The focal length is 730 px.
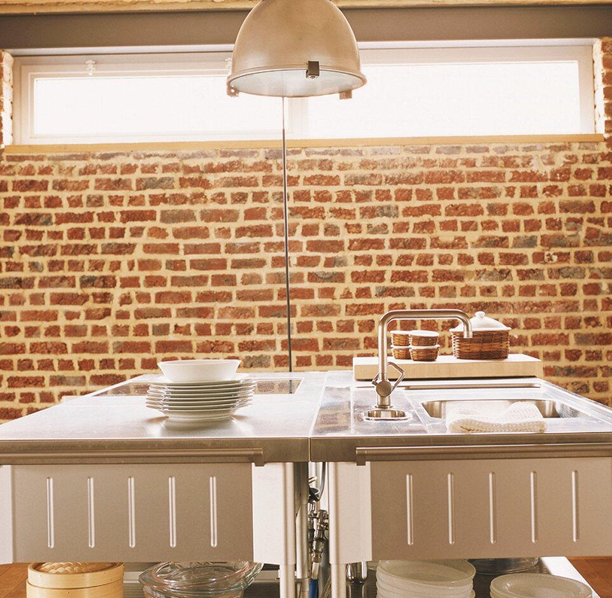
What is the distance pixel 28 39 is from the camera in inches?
166

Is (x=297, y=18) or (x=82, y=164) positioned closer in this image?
(x=297, y=18)

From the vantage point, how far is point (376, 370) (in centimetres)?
280

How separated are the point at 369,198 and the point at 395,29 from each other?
3.27 ft

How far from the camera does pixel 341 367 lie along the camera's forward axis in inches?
164

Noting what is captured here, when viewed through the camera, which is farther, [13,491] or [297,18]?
[297,18]

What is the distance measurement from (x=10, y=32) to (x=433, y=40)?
244 cm

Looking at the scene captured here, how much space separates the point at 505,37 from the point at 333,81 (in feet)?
7.35

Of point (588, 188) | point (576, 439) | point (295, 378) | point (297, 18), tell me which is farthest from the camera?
point (588, 188)

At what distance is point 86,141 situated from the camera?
4.33m

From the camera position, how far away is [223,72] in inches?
172

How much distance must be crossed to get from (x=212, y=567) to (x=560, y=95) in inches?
136

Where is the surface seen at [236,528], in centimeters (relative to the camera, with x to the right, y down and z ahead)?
(-16, 54, 170)

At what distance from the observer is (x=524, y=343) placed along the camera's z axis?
4124 millimetres

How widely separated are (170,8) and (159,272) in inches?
59.7

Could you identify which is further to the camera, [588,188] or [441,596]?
[588,188]

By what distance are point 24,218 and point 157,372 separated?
1179 mm

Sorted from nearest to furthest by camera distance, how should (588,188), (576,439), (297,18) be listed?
1. (576,439)
2. (297,18)
3. (588,188)

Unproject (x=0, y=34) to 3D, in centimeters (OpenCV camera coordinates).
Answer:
(-176, -153, 423)

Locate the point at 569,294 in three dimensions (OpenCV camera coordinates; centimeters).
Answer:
(150, -3, 413)

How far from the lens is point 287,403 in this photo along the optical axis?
87.6 inches

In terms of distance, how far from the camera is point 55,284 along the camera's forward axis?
421cm

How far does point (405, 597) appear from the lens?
1907mm
